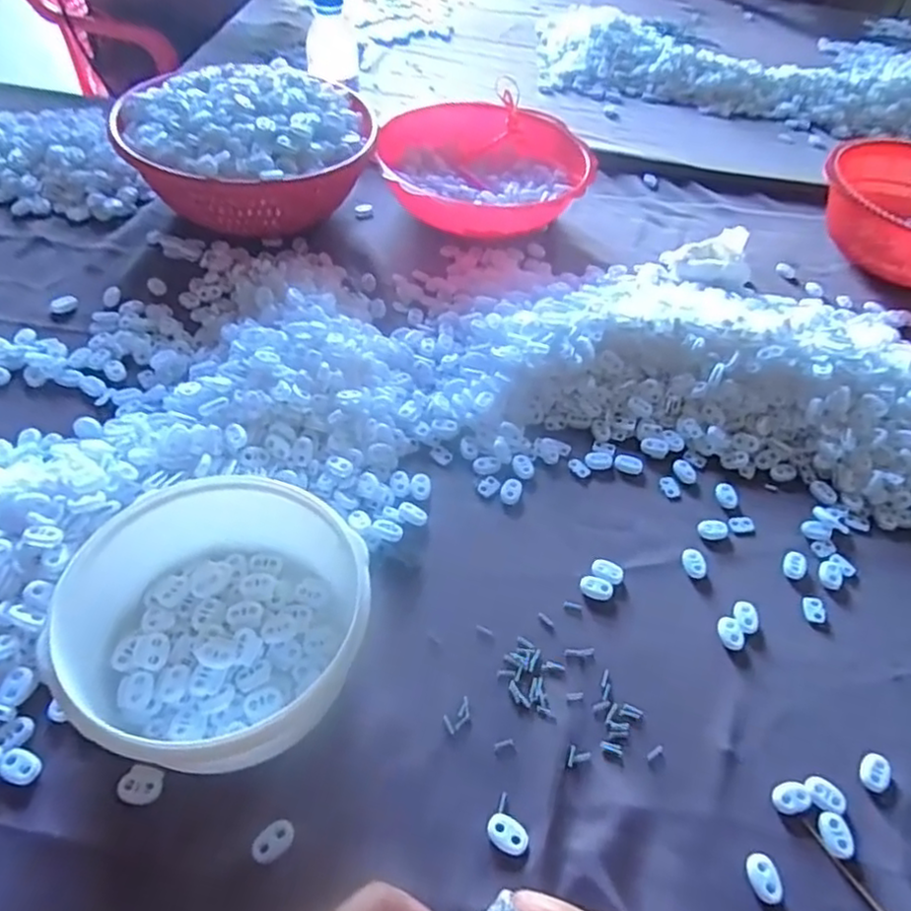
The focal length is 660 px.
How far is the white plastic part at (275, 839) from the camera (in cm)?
35.0
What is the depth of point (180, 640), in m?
0.356
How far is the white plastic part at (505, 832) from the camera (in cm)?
36.4
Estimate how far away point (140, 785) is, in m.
0.359
